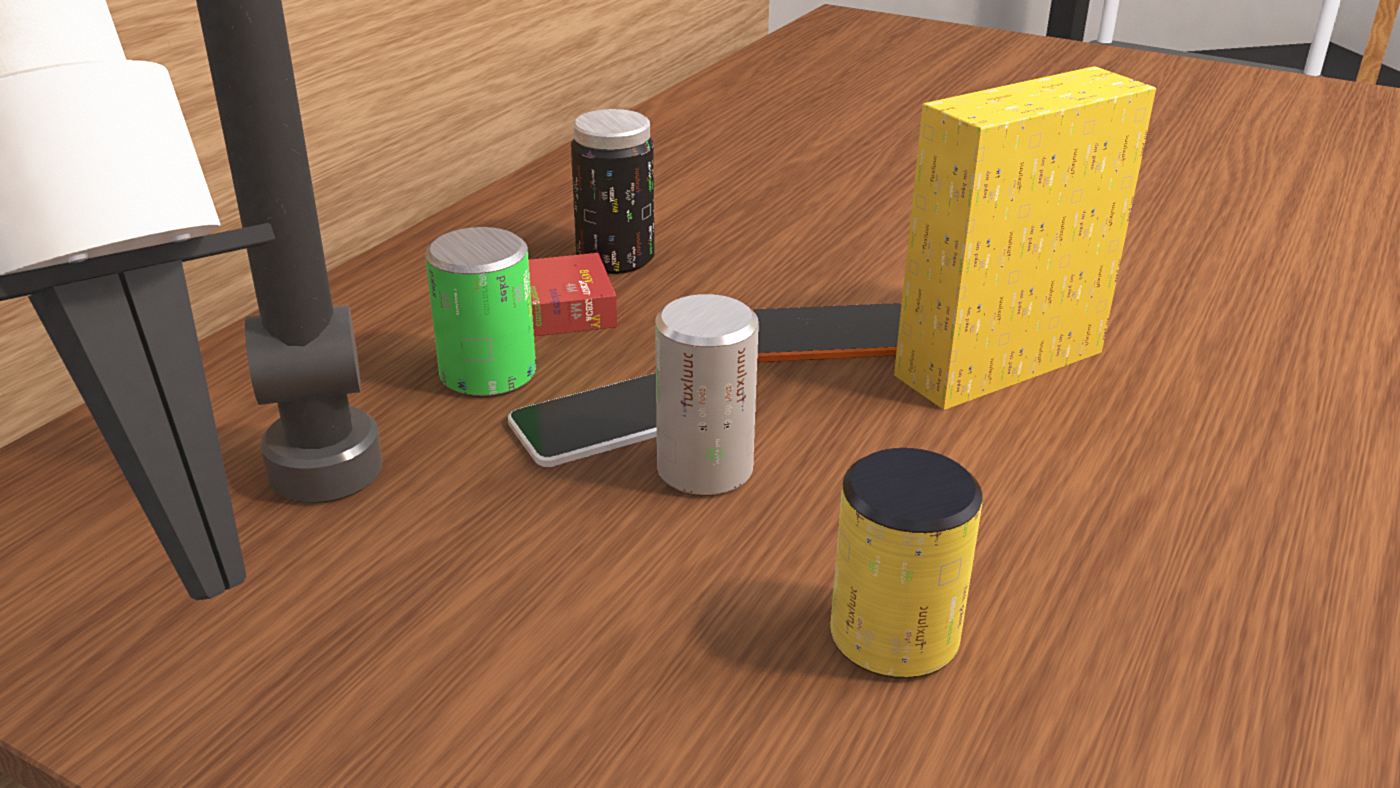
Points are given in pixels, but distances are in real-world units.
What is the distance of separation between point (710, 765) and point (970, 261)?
40.7 centimetres

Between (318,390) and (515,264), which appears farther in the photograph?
(515,264)

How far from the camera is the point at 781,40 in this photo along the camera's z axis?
174.4 centimetres

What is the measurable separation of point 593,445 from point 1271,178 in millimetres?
861

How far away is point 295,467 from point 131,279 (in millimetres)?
461

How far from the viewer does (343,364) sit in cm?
78.1

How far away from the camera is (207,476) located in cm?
37.2

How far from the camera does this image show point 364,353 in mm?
991

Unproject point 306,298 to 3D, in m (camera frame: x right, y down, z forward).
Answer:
(-0.241, -0.059, 0.761)

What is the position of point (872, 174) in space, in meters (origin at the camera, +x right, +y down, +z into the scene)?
(0.184, -0.234, 1.322)

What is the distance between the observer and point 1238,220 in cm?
122.7

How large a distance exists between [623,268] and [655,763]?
22.06 inches

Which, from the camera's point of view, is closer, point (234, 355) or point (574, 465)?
point (574, 465)

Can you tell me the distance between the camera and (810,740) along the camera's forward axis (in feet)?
2.135

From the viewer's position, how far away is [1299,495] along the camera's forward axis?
33.00 inches

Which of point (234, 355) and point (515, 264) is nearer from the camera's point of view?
point (515, 264)

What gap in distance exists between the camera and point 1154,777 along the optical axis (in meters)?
0.632
